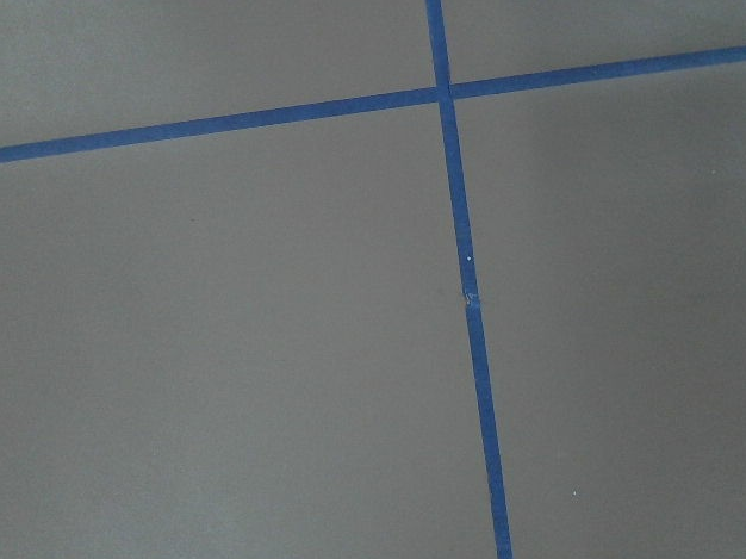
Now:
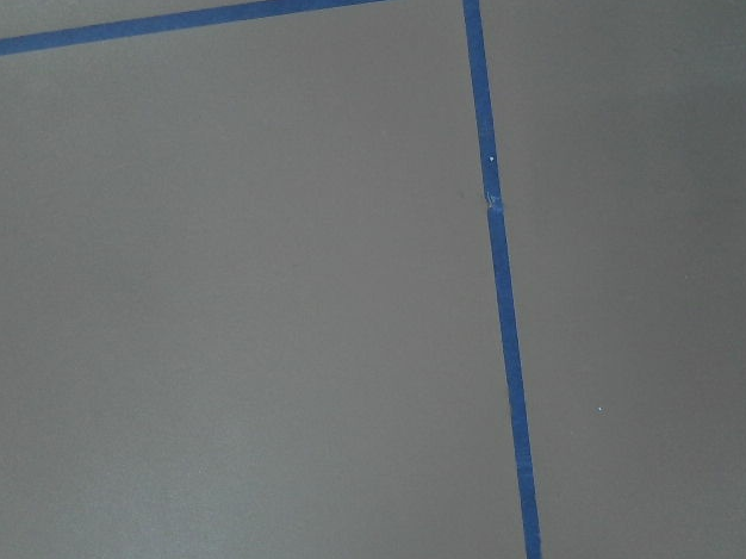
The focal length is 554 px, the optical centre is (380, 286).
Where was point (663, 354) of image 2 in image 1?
[633, 441]
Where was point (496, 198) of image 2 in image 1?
[473, 295]
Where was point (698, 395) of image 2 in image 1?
[668, 479]
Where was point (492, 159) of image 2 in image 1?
[470, 259]
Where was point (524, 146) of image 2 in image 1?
[499, 246]
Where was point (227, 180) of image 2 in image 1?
[218, 279]
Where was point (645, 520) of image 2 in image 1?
out of view
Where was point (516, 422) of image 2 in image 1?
[496, 507]
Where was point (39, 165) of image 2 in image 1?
[40, 265]
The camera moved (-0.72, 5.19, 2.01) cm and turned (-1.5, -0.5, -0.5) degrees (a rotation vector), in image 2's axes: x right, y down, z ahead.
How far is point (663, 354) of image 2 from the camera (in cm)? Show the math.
In image 1: (633, 441)
Lens distortion: small
With the camera's turn undone = (633, 441) rotated by (1.5, 0.5, 0.5) degrees = (636, 428)
Disparity in y = 428 - 354 = 74 px
Pixels from centre = 428 - 286 = 142 px
Depth = (focal length * move down - pixels from centre * move ahead) / disparity = (554 * 5.19 - 142 * 2.01) / 74 = (2875.26 - 285.42) / 74 = 2589.84 / 74 = 35.0 cm
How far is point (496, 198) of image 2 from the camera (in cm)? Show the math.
In image 1: (473, 295)
Lens distortion: small
With the camera's turn undone = (473, 295) rotated by (1.5, 0.5, 0.5) degrees = (478, 281)
Disparity in y = 281 - 198 = 83 px
Pixels from centre = 281 - 286 = -5 px
Depth = (focal length * move down - pixels from centre * move ahead) / disparity = (554 * 5.19 - (-5) * 2.01) / 83 = (2875.26 - (-10.05)) / 83 = 2885.31 / 83 = 34.8 cm
